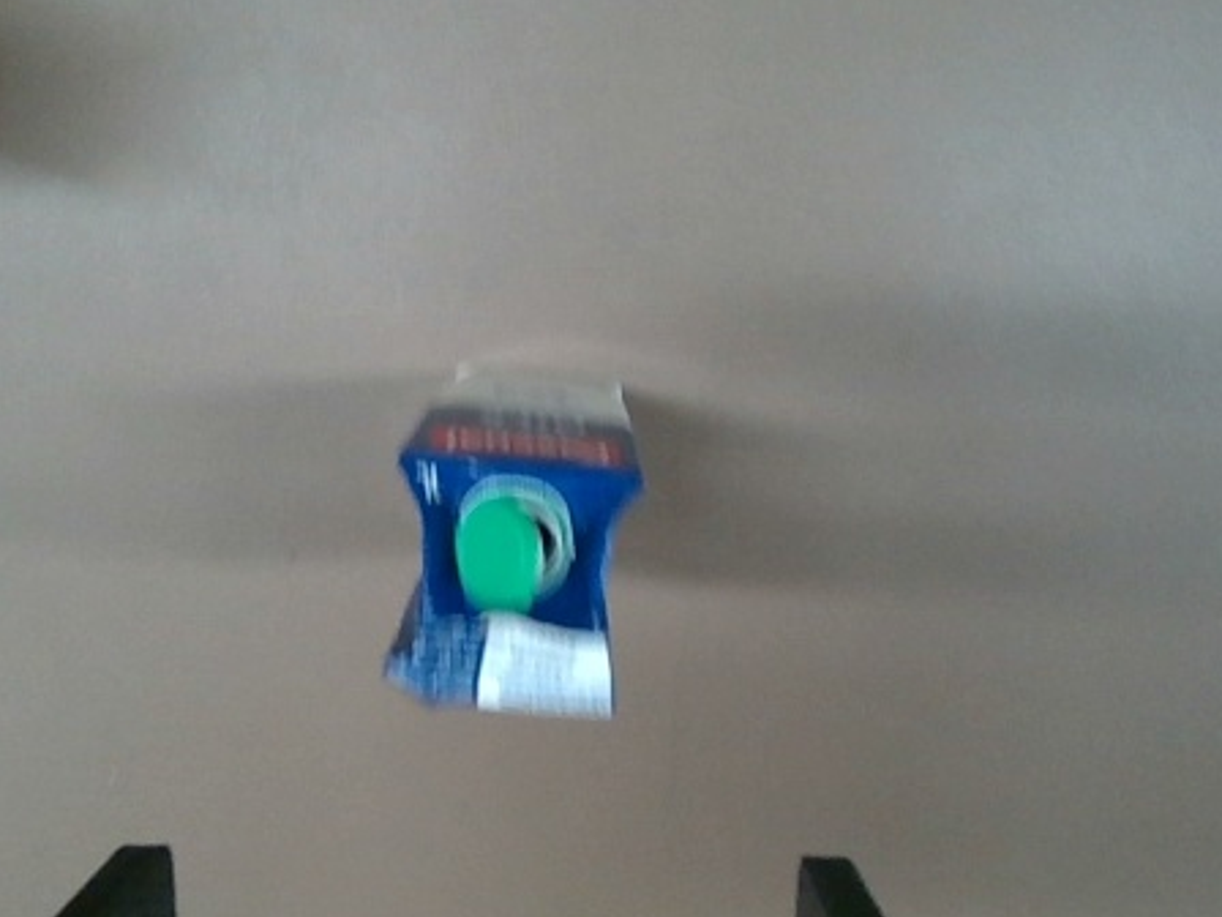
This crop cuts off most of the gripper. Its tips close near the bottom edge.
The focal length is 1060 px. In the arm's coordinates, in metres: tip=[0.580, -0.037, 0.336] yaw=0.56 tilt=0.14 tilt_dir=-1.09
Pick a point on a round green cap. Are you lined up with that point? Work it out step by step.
Round green cap: at (500, 544)
Going straight down, the gripper lands at: (523, 619)
Gap right in the image ≈ -0.006 m
Gap up in the image ≈ 0.023 m
Image right, in the arm's axes = (cos(yaw), sin(yaw)) = (cos(0.56), sin(0.56)) = (0.847, 0.531)
Image up, in the arm's axes = (-sin(yaw), cos(yaw)) = (-0.531, 0.847)
Move = gap right × image right + gap up × image up = -0.006 × (0.847, 0.531) + 0.023 × (-0.531, 0.847) = (-0.017, 0.016) m
New position = tip + move = (0.580, -0.037) + (-0.017, 0.016) = (0.563, -0.021) m
Distance to move = √((-0.017)² + 0.016²) = 0.023 m
Lined up (within 0.02 m)? 0.023 ≥ 0.02, so no
